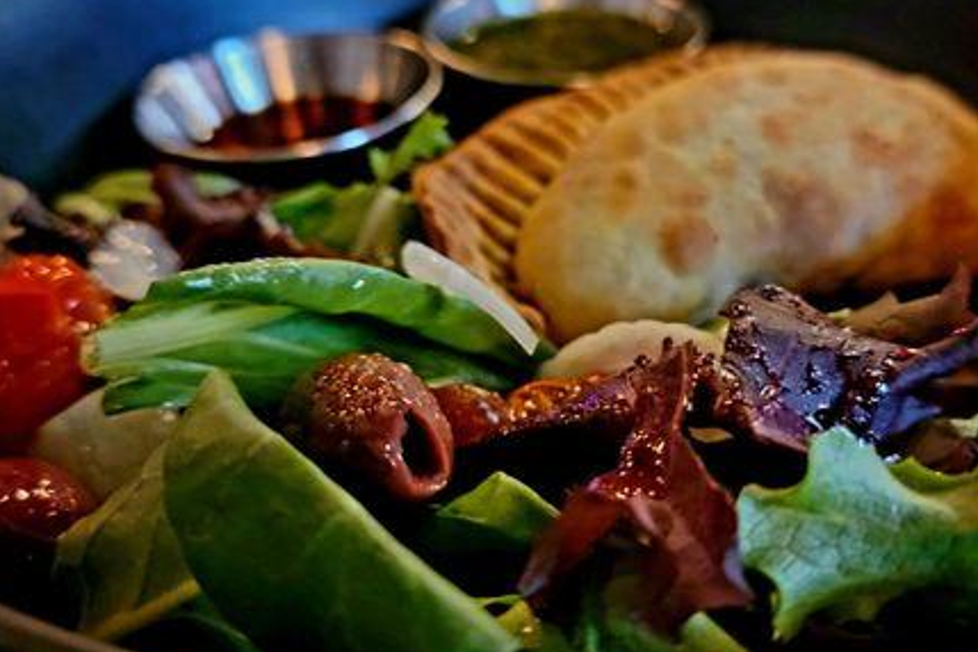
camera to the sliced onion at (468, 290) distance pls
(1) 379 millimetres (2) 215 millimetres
1

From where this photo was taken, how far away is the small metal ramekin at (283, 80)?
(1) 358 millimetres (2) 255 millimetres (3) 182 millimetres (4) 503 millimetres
4

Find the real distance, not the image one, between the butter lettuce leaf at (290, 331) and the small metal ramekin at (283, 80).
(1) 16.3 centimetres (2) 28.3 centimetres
1

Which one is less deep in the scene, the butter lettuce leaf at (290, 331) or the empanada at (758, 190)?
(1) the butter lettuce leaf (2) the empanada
1

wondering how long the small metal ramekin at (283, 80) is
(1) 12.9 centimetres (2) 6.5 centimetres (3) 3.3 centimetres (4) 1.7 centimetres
2

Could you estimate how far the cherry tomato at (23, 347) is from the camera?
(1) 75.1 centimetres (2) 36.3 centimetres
2

